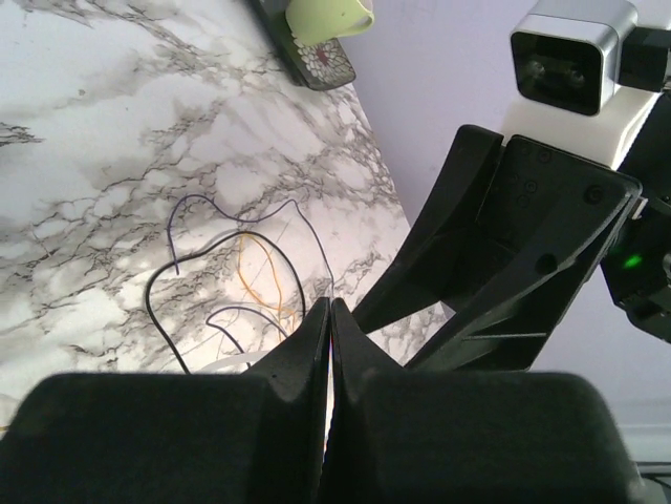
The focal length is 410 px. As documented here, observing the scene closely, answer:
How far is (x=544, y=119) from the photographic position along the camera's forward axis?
0.620ft

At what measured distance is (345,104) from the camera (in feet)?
2.232

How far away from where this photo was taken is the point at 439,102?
29.51 inches

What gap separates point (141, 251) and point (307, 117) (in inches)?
13.39

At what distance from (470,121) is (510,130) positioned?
57.9cm

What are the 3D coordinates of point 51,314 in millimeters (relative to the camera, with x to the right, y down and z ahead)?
(-165, 35, 236)

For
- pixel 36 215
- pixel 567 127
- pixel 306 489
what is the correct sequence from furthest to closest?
pixel 36 215 > pixel 567 127 > pixel 306 489

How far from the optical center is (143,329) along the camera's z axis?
10.96 inches

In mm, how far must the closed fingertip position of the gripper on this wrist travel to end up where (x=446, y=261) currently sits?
96

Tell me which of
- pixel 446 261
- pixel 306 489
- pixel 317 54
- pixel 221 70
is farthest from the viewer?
pixel 317 54

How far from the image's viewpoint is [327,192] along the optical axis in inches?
21.21

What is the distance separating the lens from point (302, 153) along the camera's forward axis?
0.519 m

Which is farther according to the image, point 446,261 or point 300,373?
point 446,261

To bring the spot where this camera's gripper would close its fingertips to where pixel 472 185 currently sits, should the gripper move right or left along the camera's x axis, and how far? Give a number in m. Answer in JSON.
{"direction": "right", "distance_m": 0.073}

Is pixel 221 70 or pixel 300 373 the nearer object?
pixel 300 373

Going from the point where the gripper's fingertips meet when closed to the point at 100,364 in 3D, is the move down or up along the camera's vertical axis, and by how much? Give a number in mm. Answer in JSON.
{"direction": "down", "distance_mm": 50}

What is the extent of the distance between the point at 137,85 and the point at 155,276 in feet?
0.543

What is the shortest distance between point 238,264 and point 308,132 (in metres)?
0.255

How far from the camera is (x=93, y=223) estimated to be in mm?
274

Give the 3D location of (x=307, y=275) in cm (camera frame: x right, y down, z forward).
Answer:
(-3.0, 2.4, 44.8)

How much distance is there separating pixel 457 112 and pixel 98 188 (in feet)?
2.074

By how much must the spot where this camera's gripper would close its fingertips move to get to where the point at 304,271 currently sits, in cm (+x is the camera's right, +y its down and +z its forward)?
(-2.7, 0.1, 29.6)

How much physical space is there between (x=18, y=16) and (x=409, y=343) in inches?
21.17

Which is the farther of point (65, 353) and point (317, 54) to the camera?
point (317, 54)

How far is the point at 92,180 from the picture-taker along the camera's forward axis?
0.927ft

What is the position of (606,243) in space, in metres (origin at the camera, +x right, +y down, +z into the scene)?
(0.114, -0.004, 0.171)

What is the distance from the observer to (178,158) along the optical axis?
352 millimetres
